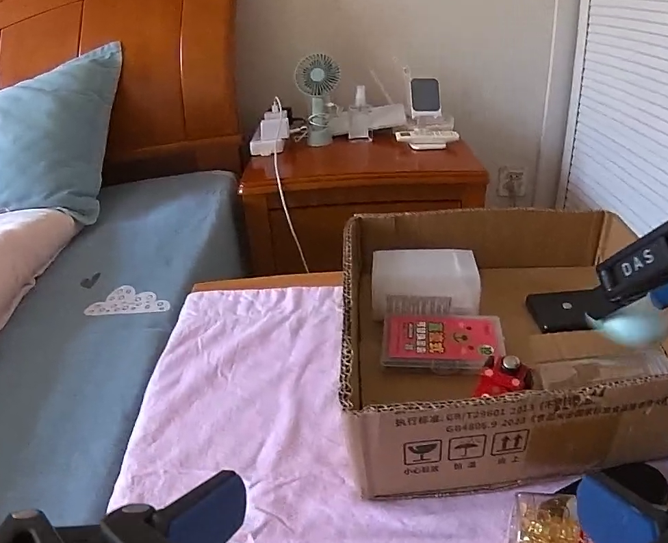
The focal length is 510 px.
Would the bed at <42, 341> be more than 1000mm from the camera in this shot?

no

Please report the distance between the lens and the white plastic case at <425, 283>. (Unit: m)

Somewhere near 0.380m.

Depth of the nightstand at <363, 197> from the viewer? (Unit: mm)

Maybe 953mm.

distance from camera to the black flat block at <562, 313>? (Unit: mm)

Depth: 378mm.

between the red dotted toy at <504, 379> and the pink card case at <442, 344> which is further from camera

The pink card case lies farther out.

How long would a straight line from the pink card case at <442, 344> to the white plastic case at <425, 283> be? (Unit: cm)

That's roughly 5.5cm.

